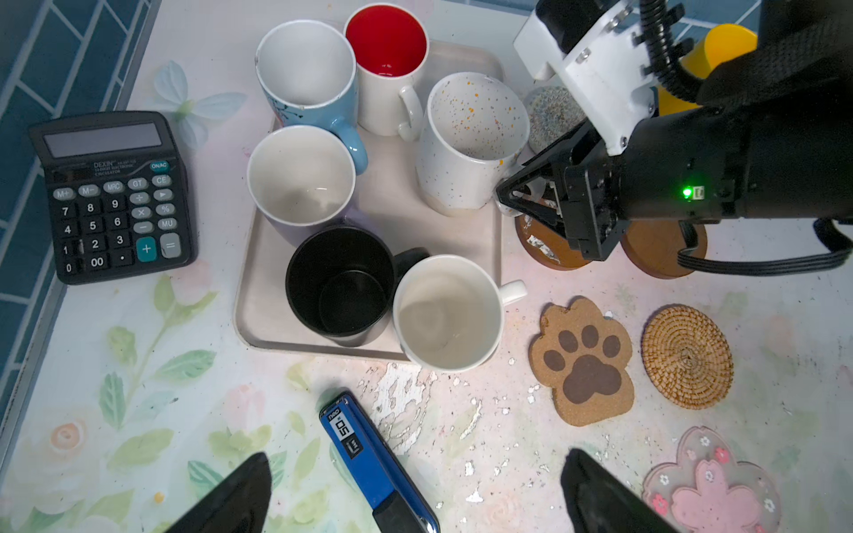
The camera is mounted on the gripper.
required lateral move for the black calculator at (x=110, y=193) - left
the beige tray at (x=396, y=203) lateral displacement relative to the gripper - left by 0.7 inches
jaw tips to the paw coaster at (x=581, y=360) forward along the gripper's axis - 7.7 inches
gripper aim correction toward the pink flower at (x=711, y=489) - right by 12.5 inches; down by 9.0 inches
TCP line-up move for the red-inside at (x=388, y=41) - left by 1.0 inches; up by 6.6 inches
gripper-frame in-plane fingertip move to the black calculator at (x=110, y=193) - left by 11.6 inches; up by 1.4 inches
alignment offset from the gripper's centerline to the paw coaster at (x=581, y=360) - right by 7.2 inches; down by 4.8 inches
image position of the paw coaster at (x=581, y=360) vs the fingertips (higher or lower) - higher
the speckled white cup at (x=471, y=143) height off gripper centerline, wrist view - up by 3.0 inches
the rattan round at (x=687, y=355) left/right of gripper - right
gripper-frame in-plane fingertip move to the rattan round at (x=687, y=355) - right by 12.4 inches; down by 5.0 inches
